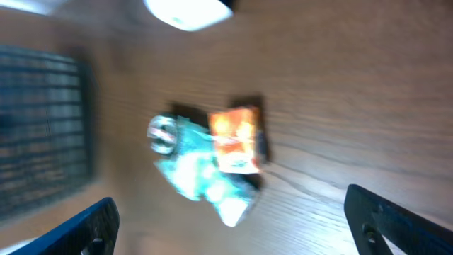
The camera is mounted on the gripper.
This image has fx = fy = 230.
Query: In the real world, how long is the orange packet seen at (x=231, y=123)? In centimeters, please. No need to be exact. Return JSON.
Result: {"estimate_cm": 7}
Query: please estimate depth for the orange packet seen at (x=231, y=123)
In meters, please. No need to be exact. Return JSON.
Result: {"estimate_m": 0.26}
